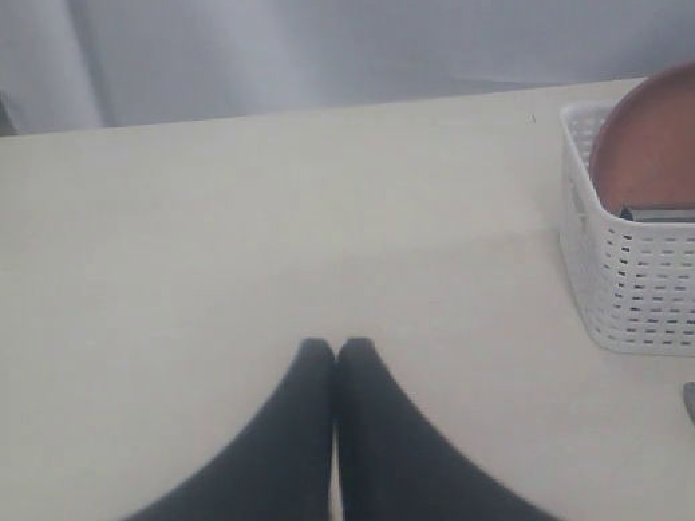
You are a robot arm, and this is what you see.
> Compare the depth of point <20, 289> and point <580, 411>; which is closer to the camera?
Point <580, 411> is nearer.
> I want the one farther from the camera, point <426, 99> or point <237, 456>.
The more distant is point <426, 99>.
> In this picture, how far from the camera is point <638, 231>?
The camera is 13.2 in from point <638, 231>.
> Estimate how far from the lens point <311, 177> is.
It's roughly 23.0 in from the lens.
